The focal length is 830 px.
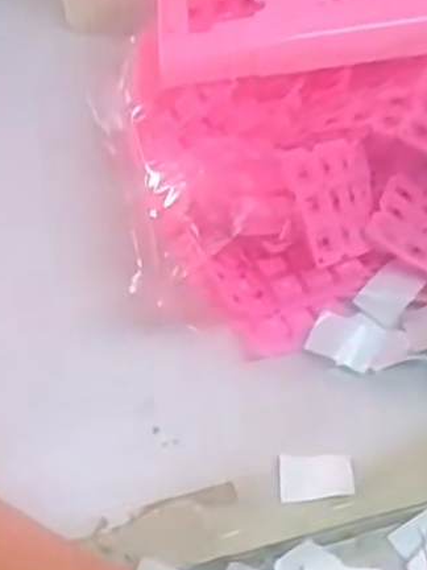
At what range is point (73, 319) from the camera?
39.0 centimetres

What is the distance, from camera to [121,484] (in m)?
0.337

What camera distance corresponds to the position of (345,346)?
0.367 m

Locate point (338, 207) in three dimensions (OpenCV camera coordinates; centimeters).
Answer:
(5.4, -3.3, 37.4)

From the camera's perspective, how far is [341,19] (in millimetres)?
397

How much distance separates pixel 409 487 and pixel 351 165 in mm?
148

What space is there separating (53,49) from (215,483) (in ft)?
1.011

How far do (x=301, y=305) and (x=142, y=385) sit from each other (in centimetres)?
7.9

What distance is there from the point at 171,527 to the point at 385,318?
0.452ft

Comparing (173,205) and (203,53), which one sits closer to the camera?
(173,205)

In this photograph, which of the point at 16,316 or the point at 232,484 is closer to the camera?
the point at 232,484

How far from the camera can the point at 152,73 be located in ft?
1.338

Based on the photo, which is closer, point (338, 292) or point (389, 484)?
point (389, 484)

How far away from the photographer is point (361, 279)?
38.6cm

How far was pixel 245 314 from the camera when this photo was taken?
1.233ft

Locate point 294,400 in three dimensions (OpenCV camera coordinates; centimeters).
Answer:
(3.5, 5.0, 35.6)

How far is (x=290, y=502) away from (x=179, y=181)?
0.465 feet

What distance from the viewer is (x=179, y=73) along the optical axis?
400mm

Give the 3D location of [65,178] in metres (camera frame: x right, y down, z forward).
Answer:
(-0.080, -0.056, 0.455)

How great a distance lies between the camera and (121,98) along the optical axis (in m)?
0.432

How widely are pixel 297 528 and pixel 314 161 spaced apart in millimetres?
155
